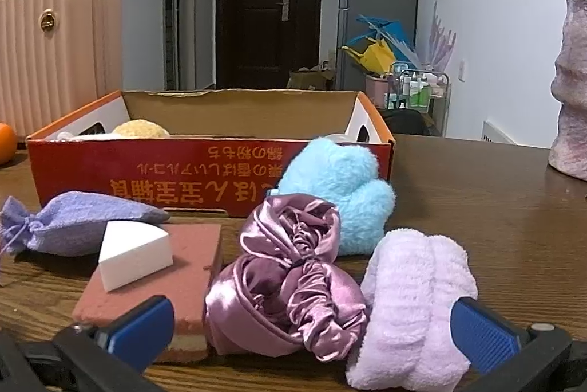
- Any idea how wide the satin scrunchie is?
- Roughly 6.9 centimeters
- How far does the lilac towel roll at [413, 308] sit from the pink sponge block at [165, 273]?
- Roughly 13.3 centimeters
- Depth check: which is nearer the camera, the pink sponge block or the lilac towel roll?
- The lilac towel roll
